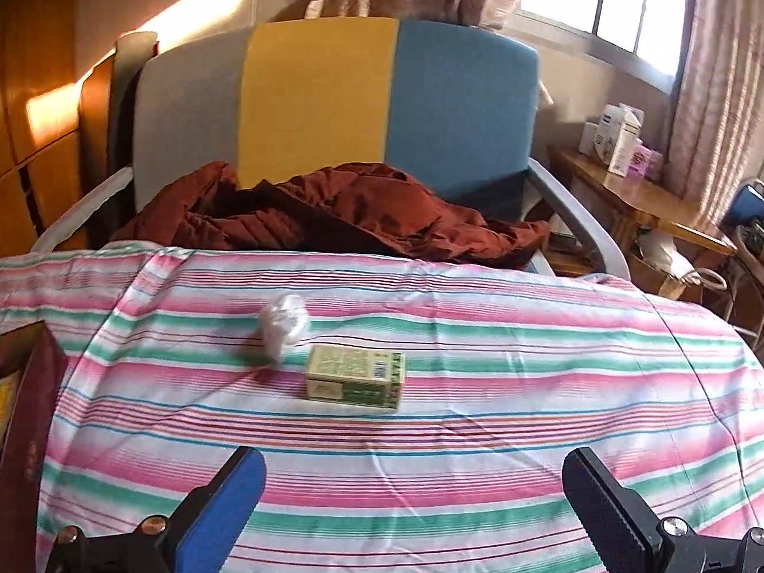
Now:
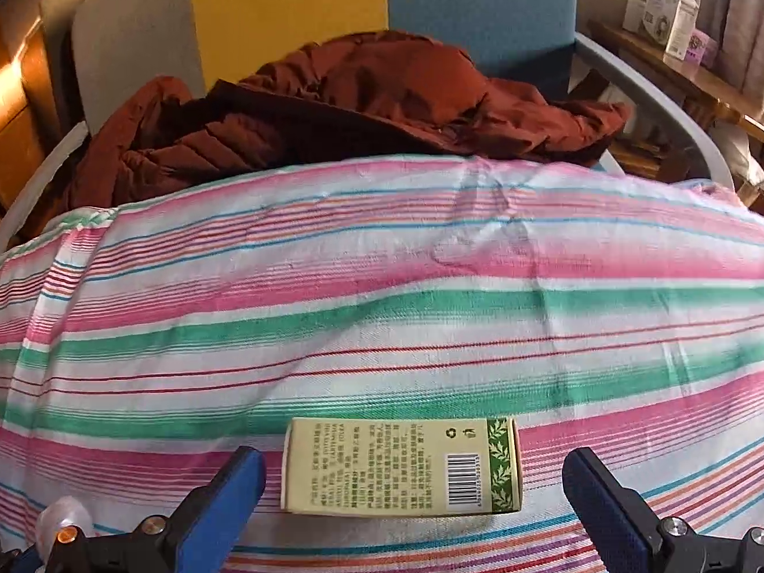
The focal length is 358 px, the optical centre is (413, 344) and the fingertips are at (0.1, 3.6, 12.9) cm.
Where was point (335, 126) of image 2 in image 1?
[339, 232]
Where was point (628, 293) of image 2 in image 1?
[490, 328]
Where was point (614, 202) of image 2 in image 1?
[496, 284]
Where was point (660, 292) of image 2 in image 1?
[512, 329]
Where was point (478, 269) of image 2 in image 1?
[404, 310]
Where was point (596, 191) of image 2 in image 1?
[486, 279]
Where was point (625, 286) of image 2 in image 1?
[489, 324]
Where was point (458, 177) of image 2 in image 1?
[404, 268]
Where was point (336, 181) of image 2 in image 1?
[338, 263]
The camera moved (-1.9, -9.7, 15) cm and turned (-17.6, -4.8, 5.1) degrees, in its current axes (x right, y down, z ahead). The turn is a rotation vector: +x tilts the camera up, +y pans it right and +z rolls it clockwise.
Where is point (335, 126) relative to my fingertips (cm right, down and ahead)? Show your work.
Match in image 1: (339, 232)
Lens distortion: too large to triangulate
Estimated depth ≈ 24.1 cm
Right of the camera ≈ -6.2 cm
Down from the camera ≈ -17.4 cm
From the fingertips = (right, down, depth) − fingertips = (-6.2, -17.4, 24.1) − (0.1, 3.6, 12.9) = (-6.3, -21.0, 11.2) cm
Between the fingers? no
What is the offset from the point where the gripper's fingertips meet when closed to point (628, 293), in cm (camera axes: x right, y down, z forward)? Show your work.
Match in image 1: (490, 328)
Lens distortion: too large to triangulate
Estimated depth ≈ 16.3 cm
Right of the camera ≈ 11.4 cm
Down from the camera ≈ -2.7 cm
From the fingertips = (right, down, depth) − fingertips = (11.4, -2.7, 16.3) − (0.1, 3.6, 12.9) = (11.3, -6.3, 3.4) cm
Between the fingers? no
